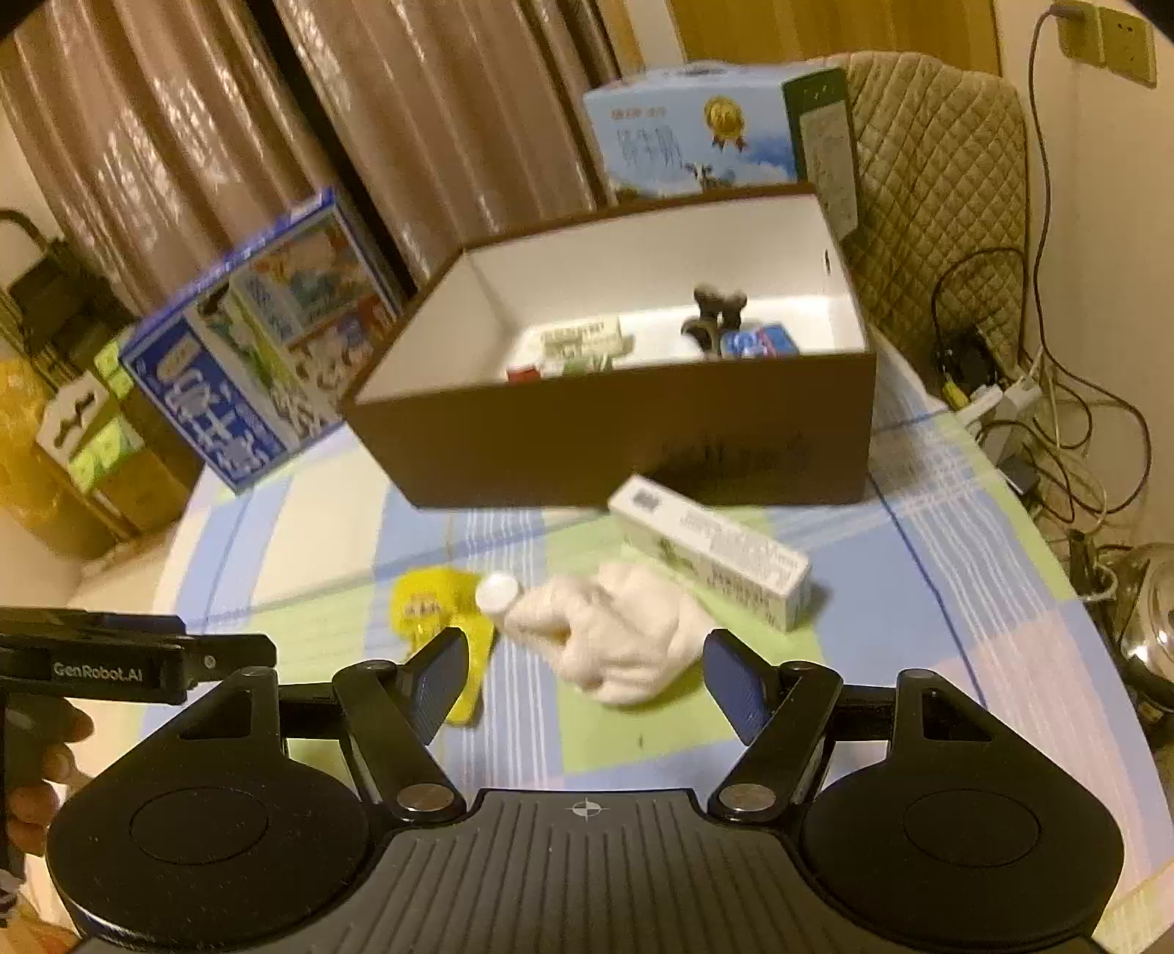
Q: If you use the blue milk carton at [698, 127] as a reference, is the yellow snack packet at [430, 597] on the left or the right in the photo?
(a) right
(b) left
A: b
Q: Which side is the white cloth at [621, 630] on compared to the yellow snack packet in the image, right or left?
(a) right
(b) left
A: a
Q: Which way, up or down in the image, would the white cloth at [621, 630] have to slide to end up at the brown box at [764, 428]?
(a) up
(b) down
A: a
